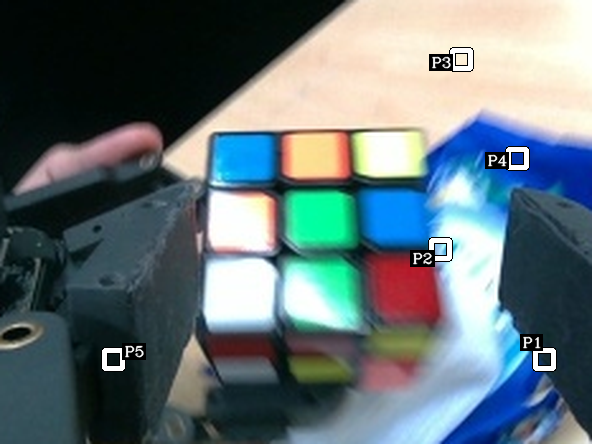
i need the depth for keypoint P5 Depth: 2.8 inches.
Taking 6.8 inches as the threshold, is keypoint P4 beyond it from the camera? yes
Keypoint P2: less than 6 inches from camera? no
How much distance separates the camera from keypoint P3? I'd say 16.4 inches.
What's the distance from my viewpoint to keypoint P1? About 3.5 inches from the camera.
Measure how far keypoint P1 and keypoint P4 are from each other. Somewhere around 8.7 inches.
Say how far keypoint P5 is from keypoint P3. Looks like 15.8 inches.
